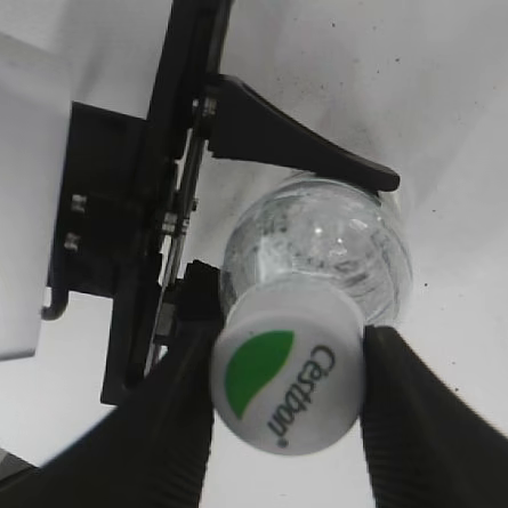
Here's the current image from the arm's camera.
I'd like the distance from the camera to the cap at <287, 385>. Approximately 4.1 inches.
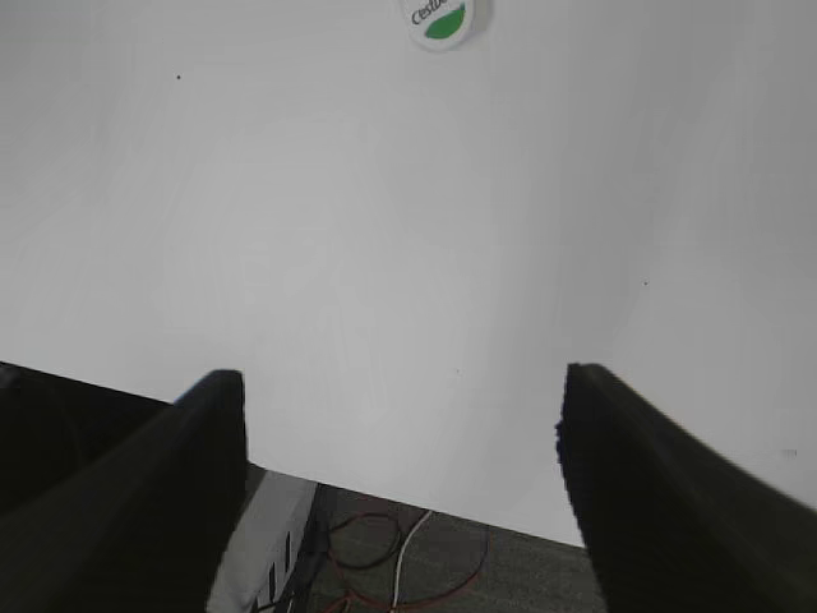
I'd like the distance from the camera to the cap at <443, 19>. Approximately 10.5 inches.
